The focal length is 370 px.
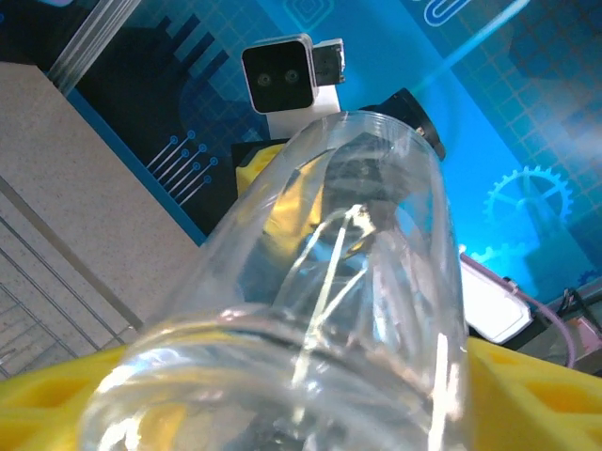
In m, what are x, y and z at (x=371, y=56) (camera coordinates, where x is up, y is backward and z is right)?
(0.309, -0.670, 0.129)

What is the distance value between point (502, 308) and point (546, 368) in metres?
0.382

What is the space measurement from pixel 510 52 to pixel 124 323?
2.508ft

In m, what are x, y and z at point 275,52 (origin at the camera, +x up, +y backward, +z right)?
(0.104, -0.218, -0.015)

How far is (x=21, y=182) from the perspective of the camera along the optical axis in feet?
1.750

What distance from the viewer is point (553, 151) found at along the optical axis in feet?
2.166

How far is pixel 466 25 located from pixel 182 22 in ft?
1.737

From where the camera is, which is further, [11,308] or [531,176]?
[531,176]

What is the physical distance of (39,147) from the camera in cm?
60.0

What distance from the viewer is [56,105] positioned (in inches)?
27.48

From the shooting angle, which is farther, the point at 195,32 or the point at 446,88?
the point at 195,32

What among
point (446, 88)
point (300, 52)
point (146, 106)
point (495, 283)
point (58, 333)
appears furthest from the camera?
point (146, 106)

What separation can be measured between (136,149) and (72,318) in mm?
455

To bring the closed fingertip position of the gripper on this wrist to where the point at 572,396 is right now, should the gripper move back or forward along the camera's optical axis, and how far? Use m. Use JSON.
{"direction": "back", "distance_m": 0.023}

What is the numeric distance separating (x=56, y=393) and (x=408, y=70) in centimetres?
71.4

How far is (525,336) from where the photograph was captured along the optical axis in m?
0.413

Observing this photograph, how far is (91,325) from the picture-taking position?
485 millimetres

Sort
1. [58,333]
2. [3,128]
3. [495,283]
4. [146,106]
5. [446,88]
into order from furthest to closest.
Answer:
[146,106]
[446,88]
[3,128]
[58,333]
[495,283]

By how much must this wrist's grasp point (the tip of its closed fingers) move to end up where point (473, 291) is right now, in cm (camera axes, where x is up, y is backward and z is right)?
(-3.9, -30.8, 18.9)

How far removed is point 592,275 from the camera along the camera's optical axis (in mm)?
716

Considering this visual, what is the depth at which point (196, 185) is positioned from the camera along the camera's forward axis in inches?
31.95

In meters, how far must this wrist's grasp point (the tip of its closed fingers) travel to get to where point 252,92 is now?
0.189

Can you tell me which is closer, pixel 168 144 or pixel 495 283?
pixel 495 283

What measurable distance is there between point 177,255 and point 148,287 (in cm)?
11.8

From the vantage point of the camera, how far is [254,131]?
2.468 feet

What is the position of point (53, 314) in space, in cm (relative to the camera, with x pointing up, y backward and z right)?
(-11.2, -45.4, -31.1)

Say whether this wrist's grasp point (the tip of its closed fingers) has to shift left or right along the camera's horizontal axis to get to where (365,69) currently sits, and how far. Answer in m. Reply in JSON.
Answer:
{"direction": "right", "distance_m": 0.118}
